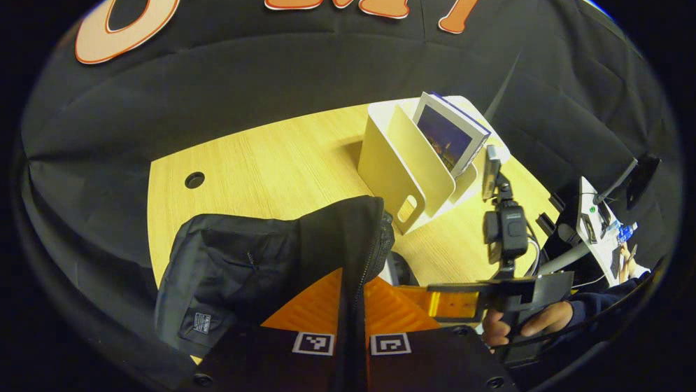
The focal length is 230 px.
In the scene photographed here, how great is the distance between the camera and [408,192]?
390 millimetres

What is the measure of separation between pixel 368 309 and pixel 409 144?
433mm

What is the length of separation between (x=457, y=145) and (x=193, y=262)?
0.539 metres

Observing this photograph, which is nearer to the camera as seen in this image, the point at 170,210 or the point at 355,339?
the point at 355,339

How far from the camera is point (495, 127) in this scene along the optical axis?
1.013 meters

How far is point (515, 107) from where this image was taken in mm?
848

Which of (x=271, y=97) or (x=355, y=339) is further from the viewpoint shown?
(x=271, y=97)

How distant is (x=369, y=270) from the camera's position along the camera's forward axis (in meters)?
0.130

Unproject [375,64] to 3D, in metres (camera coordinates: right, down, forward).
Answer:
(0.085, -0.442, 0.558)

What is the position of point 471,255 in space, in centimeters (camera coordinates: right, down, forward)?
(29.1, 16.4, 45.5)

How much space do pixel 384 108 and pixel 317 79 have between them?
0.238 metres

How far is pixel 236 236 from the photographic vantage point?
0.342 metres

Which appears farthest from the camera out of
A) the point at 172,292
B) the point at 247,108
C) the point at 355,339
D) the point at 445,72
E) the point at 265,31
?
the point at 445,72

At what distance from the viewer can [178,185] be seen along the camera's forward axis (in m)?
0.455

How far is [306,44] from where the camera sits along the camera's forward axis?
0.411 m

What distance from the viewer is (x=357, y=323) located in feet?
0.278

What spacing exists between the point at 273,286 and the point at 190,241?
0.548 ft

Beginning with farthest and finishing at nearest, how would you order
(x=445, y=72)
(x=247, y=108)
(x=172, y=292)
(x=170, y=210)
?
(x=445, y=72)
(x=247, y=108)
(x=170, y=210)
(x=172, y=292)

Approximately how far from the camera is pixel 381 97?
712 millimetres

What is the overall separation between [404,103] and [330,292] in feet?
1.595

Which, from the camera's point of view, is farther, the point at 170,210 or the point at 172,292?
the point at 170,210

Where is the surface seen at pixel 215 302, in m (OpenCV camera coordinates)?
(-0.205, 0.192, 0.269)

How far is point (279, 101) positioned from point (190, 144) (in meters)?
0.297
